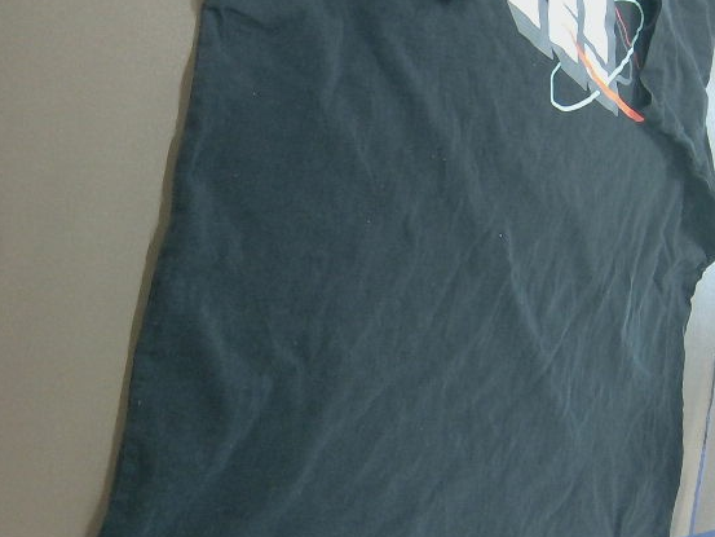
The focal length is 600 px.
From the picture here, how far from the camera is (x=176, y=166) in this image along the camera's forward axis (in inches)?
10.19

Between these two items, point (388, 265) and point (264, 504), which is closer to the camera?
point (264, 504)

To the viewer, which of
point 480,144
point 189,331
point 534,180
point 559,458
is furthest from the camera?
point 559,458

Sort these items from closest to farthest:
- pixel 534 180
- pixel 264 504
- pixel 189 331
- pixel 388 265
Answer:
pixel 189 331 < pixel 264 504 < pixel 388 265 < pixel 534 180

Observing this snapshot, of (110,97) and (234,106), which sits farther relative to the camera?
(234,106)

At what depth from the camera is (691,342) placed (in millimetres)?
639

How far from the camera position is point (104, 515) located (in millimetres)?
247

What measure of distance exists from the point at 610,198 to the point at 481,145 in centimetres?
17.4

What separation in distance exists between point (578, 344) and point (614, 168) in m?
0.15

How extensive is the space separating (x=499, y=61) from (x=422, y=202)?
0.12 meters

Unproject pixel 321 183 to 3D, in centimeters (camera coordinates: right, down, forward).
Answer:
(-1.8, -4.4, 30.8)

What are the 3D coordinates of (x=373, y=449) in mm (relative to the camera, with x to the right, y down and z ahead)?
(9, 103, 340)

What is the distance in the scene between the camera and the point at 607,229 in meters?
0.50

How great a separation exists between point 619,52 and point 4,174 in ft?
1.54

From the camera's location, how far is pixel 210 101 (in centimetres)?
26.7

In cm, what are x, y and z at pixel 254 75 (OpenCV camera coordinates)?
(-4.8, -8.9, 28.1)

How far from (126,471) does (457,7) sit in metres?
0.31

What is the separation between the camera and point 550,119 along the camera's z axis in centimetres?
43.8

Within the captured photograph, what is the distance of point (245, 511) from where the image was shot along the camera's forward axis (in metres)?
0.29

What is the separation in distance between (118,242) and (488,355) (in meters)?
0.25

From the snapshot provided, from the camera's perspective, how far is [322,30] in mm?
303

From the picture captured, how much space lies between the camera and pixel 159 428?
256 millimetres
